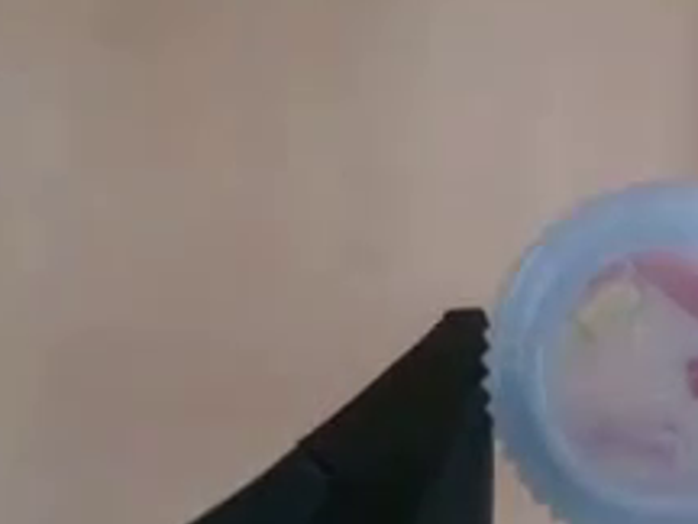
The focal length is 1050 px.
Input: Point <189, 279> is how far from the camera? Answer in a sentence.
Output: Looking through the camera, point <189, 279> is about 24.4 centimeters away.
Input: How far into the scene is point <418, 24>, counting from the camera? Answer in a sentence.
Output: Point <418, 24> sits 24.6 centimeters from the camera.
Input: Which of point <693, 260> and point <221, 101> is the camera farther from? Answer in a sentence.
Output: Between point <693, 260> and point <221, 101>, the greater distance from the camera belongs to point <221, 101>.
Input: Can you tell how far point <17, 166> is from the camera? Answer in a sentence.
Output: Point <17, 166> lies at roughly 24.9 centimeters from the camera.
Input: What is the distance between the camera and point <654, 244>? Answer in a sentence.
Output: The distance between the lens and point <654, 244> is 8.2 centimeters.
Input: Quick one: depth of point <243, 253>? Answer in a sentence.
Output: In this image, the depth of point <243, 253> is roughly 24.4 centimeters.
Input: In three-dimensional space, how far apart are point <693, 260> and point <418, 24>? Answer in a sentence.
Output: As the crow flies, point <693, 260> to point <418, 24> is 17.5 centimeters.
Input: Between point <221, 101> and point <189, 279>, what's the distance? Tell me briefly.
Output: Straight-line distance, point <221, 101> to point <189, 279>: 4.1 centimeters.
